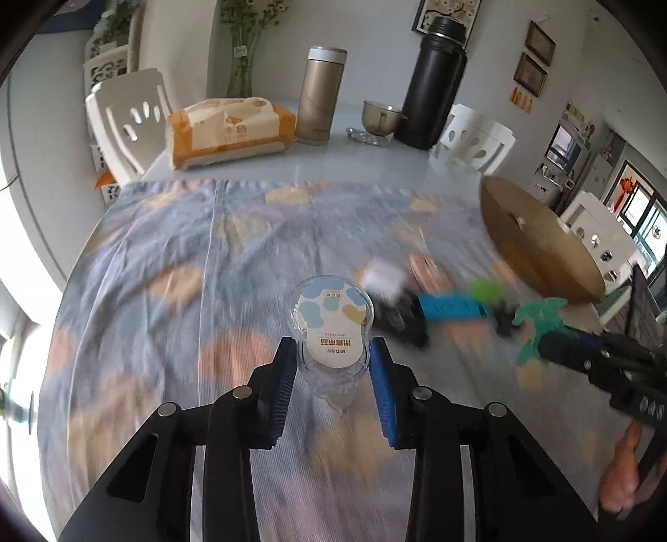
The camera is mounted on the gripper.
<question>The point at [476, 191] and the point at [349, 254]: which of them is farther from the lens?</question>
<answer>the point at [476, 191]</answer>
<question>How much distance separates the camera from the point at [353, 470]? Give it in inches.</question>
<answer>approx. 4.7 in</answer>
<question>Depth reading at the point at [394, 462]? Give it in inches.</question>
<answer>approx. 4.9 in</answer>
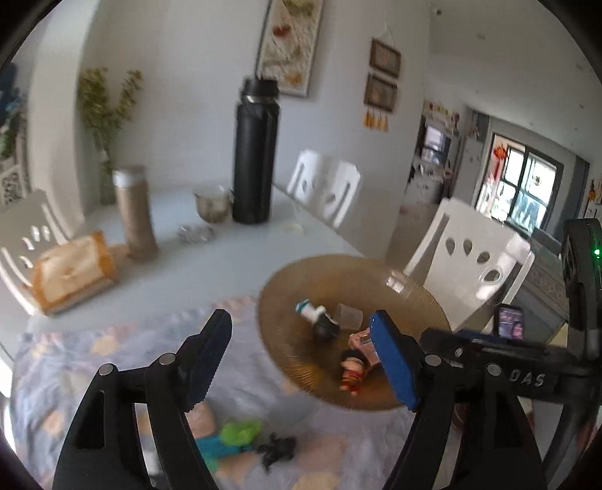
<question>The point at [211, 434] and the point at [406, 325]: which of them is farther from the lens?</question>
<answer>the point at [406, 325]</answer>
<question>How much distance separates the camera from the point at [288, 128]? Give it in inches.</question>
<answer>approx. 38.4 in</answer>
<question>Depth reading at the point at [418, 323]? Give it in inches.</question>
<answer>approx. 12.2 in</answer>
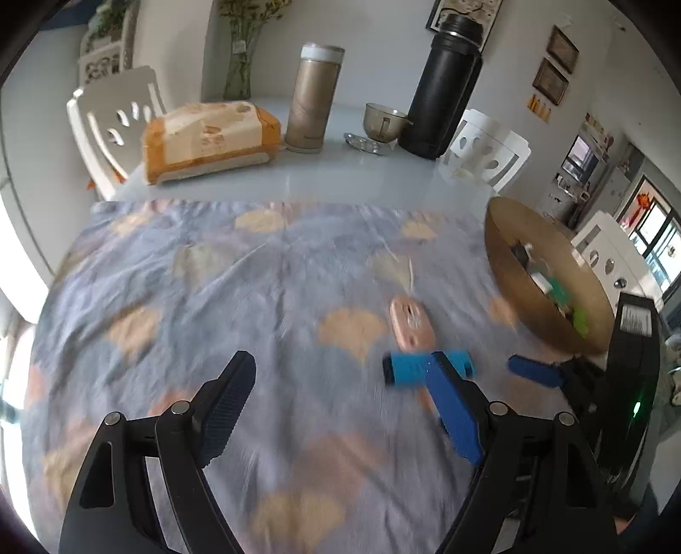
<question>The point at [495, 357] and the point at [136, 362]: which of them is farther from the lens?</question>
<answer>the point at [495, 357]</answer>
<question>How much distance separates the camera from the point at [259, 355]? Give it in inches.</question>
<answer>approx. 6.8 in</answer>
<question>Depth reading at the point at [370, 436]? Give it in inches.</question>
<answer>approx. 6.0 in</answer>
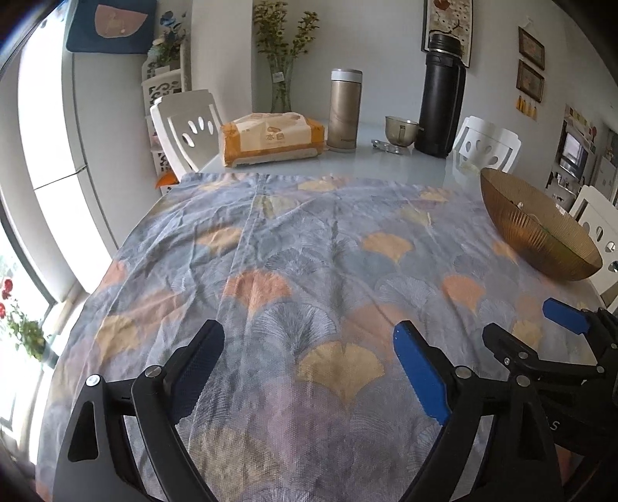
<question>The point at [313, 80] and the point at [206, 206]: which of them is farther from the lens?</question>
<answer>the point at [313, 80]</answer>
<question>How much distance separates the camera from the point at [259, 448]? Give it in inches.</question>
<answer>approx. 3.8 in</answer>
<question>Depth reading at the point at [284, 384]? Give it in inches.</question>
<answer>approx. 5.1 in</answer>
